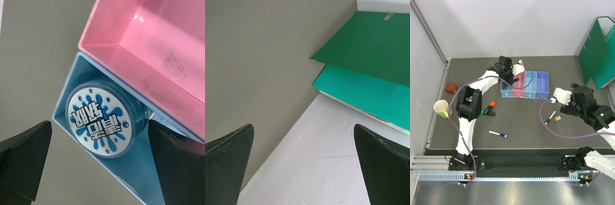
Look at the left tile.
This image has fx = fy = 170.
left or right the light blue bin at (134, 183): Right.
